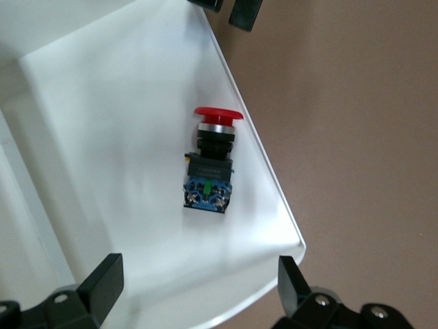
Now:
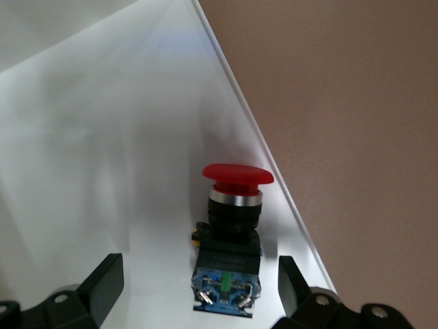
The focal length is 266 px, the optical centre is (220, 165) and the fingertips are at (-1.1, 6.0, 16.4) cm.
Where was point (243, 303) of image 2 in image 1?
[218, 203]
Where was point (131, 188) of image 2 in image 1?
[141, 132]
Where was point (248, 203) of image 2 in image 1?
[224, 131]
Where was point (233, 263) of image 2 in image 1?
[213, 173]
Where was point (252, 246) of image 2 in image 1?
[227, 162]
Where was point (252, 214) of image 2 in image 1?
[227, 140]
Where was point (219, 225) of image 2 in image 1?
[203, 146]
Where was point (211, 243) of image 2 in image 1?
[197, 159]
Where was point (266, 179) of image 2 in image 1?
[238, 116]
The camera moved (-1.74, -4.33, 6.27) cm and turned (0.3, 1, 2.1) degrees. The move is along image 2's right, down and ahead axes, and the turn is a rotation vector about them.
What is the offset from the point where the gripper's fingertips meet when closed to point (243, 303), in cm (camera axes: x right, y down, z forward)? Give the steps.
Same point in image 1: (218, 203)
Lens distortion: small
With the camera's turn undone = (218, 203) rotated by (-0.3, -1, -2.1) degrees = (215, 205)
Parallax in y = 205 − 303 = -98 px
Pixels from centre = 205 − 165 = 40 px
Depth = (focal length × move down − pixels from centre × move ahead) / parallax = (266 × (-4.33) − 40 × 6.27) / (-98) = (-1151.78 − 250.8) / (-98) = -1402.58 / (-98) = 14.3 cm
Right of the camera = (x − centre x) × depth / focal length = (243 − 220) × 14.3 / 266 = 1.2 cm
Down from the camera = (y − centre y) × depth / focal length = (303 − 165) × 14.3 / 266 = 7.4 cm
From the fingertips = (right, down, depth) − fingertips = (1.2, 7.4, 14.3) − (-1.1, 6.0, 16.4) = (2.3, 1.4, -2.1) cm
Between the fingers? maybe
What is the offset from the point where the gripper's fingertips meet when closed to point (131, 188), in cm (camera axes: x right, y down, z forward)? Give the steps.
Same point in image 1: (141, 132)
Lens distortion: small
With the camera's turn undone = (141, 132) rotated by (-0.3, -1, -2.1) degrees = (135, 136)
Parallax in y = 136 − 188 = -52 px
Pixels from centre = 136 − 165 = -29 px
Depth = (focal length × move down − pixels from centre × move ahead) / parallax = (266 × (-4.33) − (-29) × 6.27) / (-52) = (-1151.78 − (-181.83)) / (-52) = -969.95 / (-52) = 18.7 cm
Right of the camera = (x − centre x) × depth / focal length = (131 − 220) × 18.7 / 266 = -6.3 cm
Down from the camera = (y − centre y) × depth / focal length = (188 − 165) × 18.7 / 266 = 1.6 cm
From the fingertips = (right, down, depth) − fingertips = (-6.3, 1.6, 18.7) − (-1.1, 6.0, 16.4) = (-5.2, -4.4, 2.3) cm
Between the fingers? no
